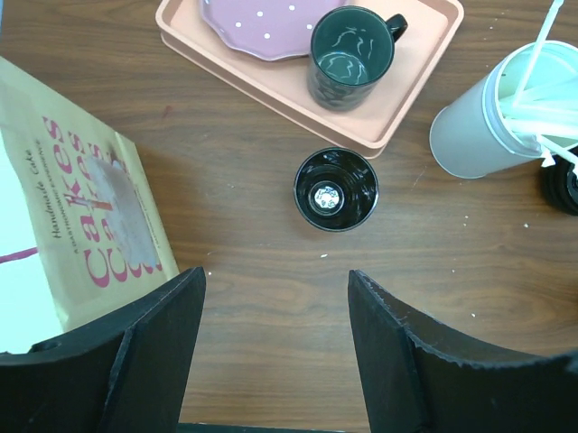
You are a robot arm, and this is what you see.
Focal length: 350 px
left or right from the jaws to the plain black lidless cup at <352, 40>: right
L/R of the pink plate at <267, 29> w.r.t. gripper: left
forward TCP travel left to the pink plate: 40.0 cm
axial distance tip to the plain black lidless cup at <352, 40>: 34.9 cm
